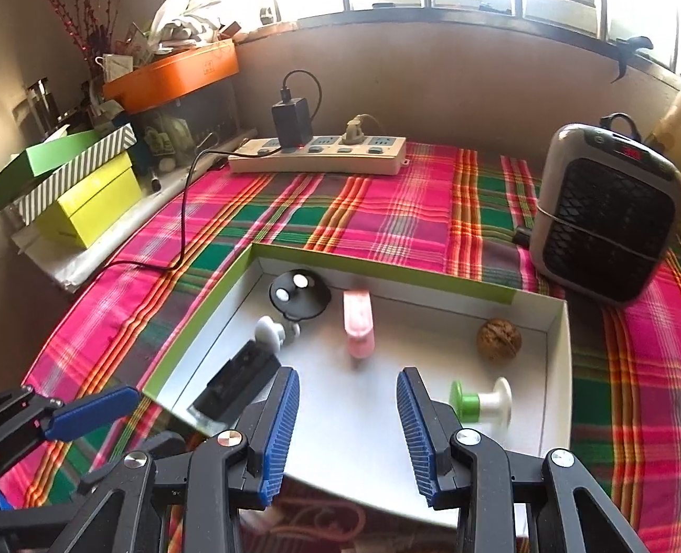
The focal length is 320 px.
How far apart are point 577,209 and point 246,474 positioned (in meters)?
0.238

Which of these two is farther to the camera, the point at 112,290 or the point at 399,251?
the point at 112,290

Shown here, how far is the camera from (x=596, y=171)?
6.04 inches

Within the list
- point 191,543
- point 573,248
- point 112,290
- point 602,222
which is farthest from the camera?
point 112,290

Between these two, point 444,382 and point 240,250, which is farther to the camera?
point 240,250

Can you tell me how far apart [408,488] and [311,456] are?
2.26 inches

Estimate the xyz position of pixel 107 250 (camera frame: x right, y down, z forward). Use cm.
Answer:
(-32.4, -4.2, 36.6)

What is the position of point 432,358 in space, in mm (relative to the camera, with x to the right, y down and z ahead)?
(59, 52, 196)

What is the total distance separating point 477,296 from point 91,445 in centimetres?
31.0

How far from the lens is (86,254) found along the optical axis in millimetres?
371

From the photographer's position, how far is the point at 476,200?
12.80 inches

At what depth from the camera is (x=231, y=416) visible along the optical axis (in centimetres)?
17.1

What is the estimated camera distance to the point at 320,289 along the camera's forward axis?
0.237 metres

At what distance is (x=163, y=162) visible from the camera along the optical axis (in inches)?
20.22

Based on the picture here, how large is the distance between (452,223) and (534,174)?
7.42 inches

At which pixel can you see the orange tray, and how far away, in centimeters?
(174, 75), 39.2 centimeters

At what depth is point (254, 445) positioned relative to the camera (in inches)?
2.89

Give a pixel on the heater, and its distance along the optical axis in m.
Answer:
(610, 211), 0.159 m

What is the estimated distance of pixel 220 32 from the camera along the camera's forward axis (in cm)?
43.1
